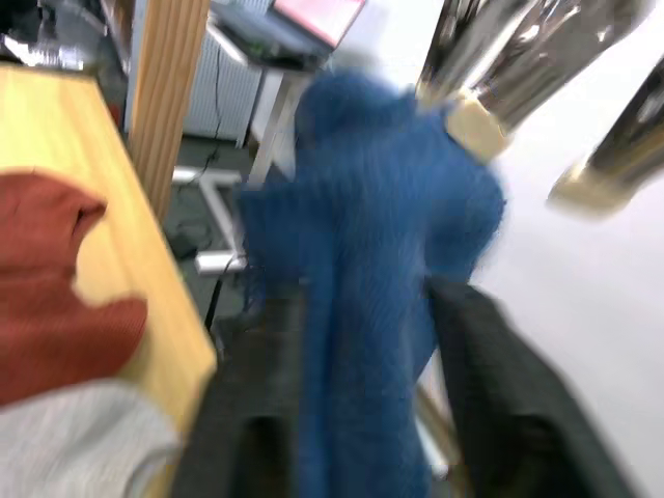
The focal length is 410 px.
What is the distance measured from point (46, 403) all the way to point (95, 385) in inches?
0.82

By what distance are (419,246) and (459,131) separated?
39mm

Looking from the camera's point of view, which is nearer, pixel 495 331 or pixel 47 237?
pixel 495 331

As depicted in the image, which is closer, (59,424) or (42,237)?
(59,424)

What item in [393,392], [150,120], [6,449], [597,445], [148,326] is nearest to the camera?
[597,445]

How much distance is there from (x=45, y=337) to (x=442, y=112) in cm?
21.5

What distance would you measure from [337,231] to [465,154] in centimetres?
4.2

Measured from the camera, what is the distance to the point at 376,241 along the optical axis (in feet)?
0.324

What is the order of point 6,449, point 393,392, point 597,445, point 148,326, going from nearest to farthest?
point 597,445 < point 393,392 < point 6,449 < point 148,326

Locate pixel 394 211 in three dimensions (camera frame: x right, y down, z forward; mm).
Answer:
(15, -8, 100)

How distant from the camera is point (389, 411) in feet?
0.296

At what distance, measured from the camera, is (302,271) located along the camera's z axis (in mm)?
108

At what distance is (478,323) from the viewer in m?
0.077

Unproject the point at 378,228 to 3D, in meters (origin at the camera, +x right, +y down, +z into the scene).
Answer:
(0.011, -0.004, 0.099)

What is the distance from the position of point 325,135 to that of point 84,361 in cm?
17.7

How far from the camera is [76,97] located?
17.30 inches

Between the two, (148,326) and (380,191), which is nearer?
(380,191)

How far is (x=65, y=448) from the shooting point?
17.5 centimetres

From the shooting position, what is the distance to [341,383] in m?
0.096

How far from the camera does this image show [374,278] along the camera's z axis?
97mm

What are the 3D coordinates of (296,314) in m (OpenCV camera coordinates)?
(-0.008, 0.014, 0.082)

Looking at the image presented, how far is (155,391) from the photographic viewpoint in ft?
0.713

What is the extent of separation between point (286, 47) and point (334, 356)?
1057mm
